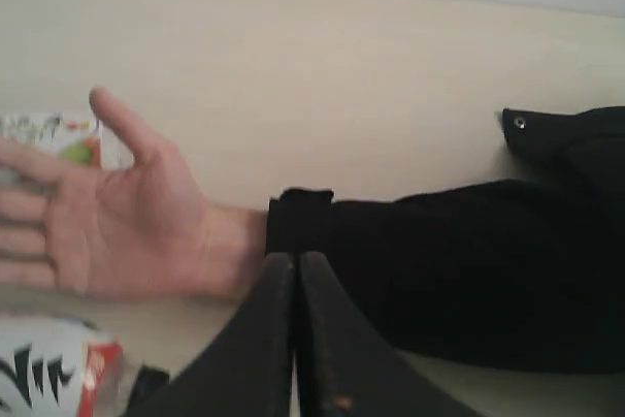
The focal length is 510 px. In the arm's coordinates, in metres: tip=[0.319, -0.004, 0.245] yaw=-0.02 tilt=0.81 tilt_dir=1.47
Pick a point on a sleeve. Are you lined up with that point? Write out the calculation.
Sleeve: at (460, 252)
Where the gripper would land if lowered vertically: (256, 362)
Gap right in the picture: about 0.127 m
Gap up in the picture: about 0.064 m
Picture right, in the arm's axes = (cos(yaw), sin(yaw)) = (cos(-0.02), sin(-0.02)) = (1.000, -0.020)
Picture up, in the arm's axes = (-sin(yaw), cos(yaw)) = (0.020, 1.000)
Move = gap right * picture right + gap up * picture up = 0.127 * (1.000, -0.020) + 0.064 * (0.020, 1.000) = (0.128, 0.061) m
Target = tip + move = (0.319, -0.004) + (0.128, 0.061) = (0.447, 0.057) m
Length of the move = sqrt(0.128^2 + 0.061^2) = 0.142 m
Lined up (within 0.02 m)? 0.142 >= 0.02, so no
